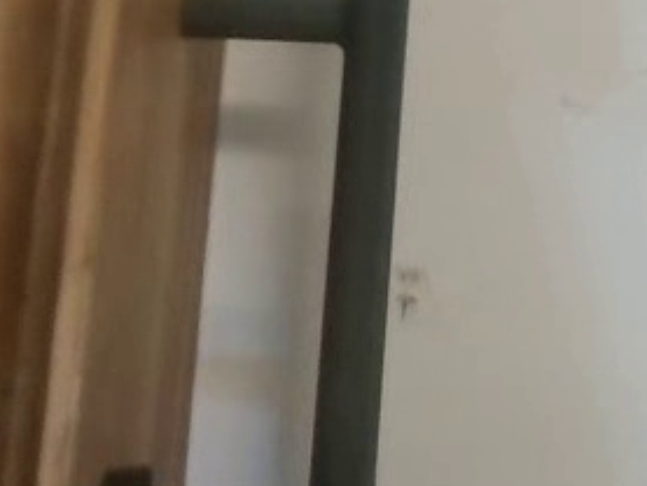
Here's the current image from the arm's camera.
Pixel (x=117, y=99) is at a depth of 289mm.
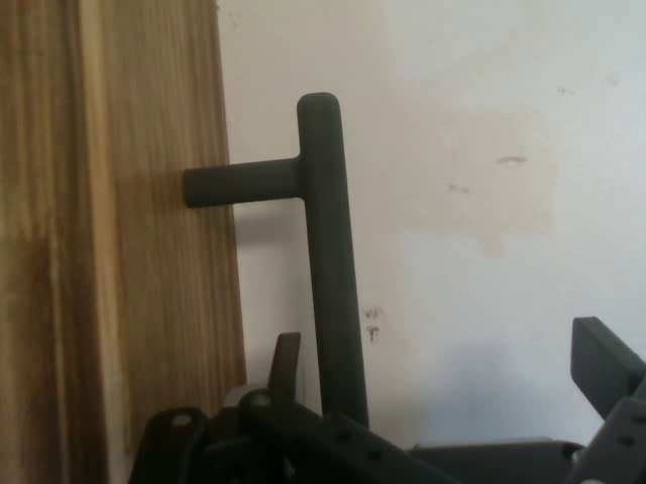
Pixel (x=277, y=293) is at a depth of 269mm.
